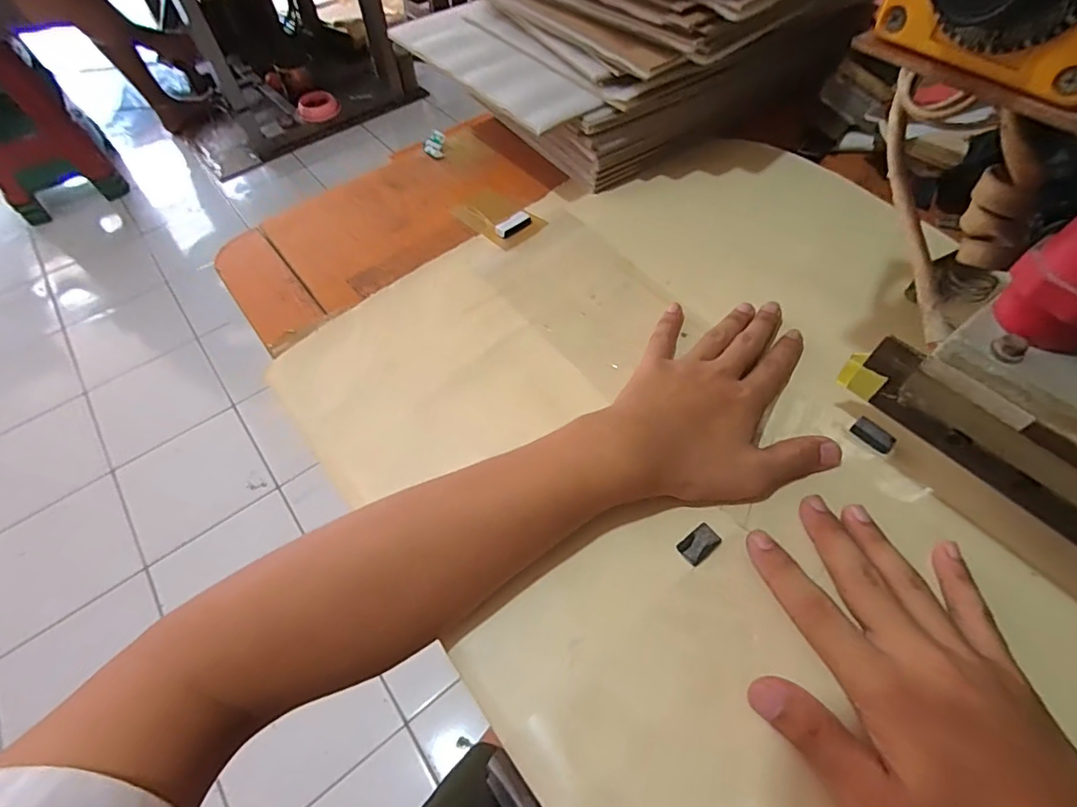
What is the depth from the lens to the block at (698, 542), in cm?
28.3
